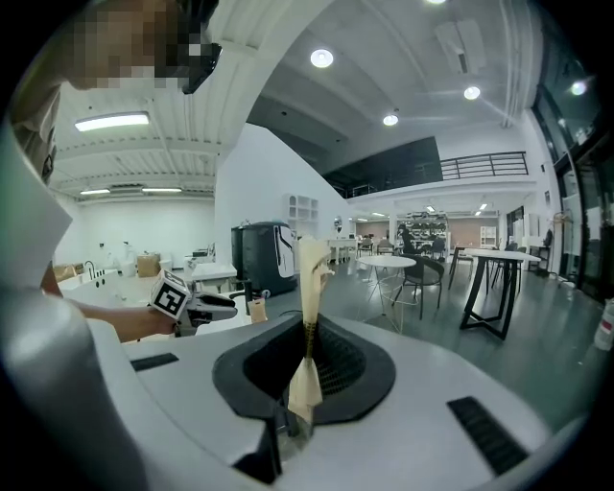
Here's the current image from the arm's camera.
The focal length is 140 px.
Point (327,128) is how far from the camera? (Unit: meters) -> 5.789
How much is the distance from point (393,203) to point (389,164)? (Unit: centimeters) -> 294.1
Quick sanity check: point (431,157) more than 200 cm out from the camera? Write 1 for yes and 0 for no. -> 1
